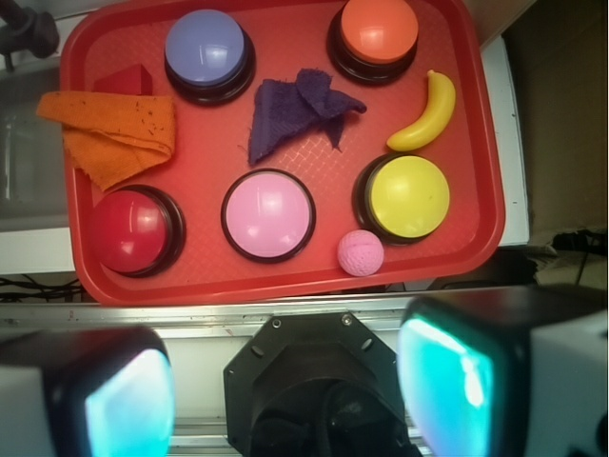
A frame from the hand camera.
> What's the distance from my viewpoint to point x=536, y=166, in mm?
Approximately 299 mm.
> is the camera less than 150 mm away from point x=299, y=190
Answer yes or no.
No.
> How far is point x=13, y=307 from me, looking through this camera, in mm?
Maybe 300 mm.
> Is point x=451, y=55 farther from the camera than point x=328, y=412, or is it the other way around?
Point x=451, y=55, it's more distant.
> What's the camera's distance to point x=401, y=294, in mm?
Somewhere near 293 mm.
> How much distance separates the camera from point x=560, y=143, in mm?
Maybe 268 mm.
